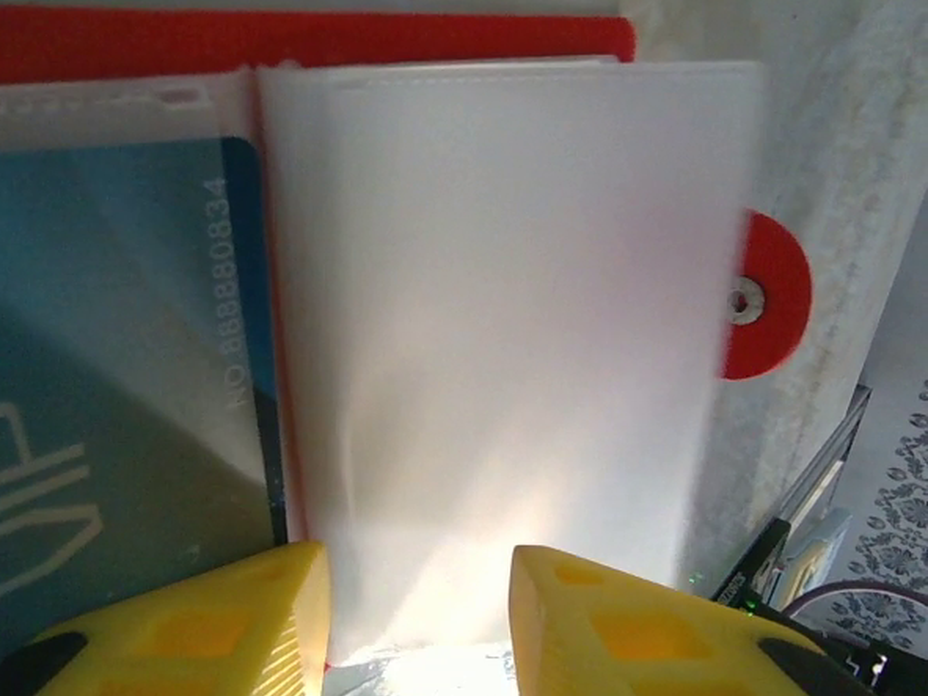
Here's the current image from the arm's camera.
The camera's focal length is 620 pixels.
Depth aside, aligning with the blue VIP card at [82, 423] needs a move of 0.035 m left and 0.038 m up.
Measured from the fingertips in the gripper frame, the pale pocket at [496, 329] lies 0.012 m right, 0.032 m up and 0.020 m forward.
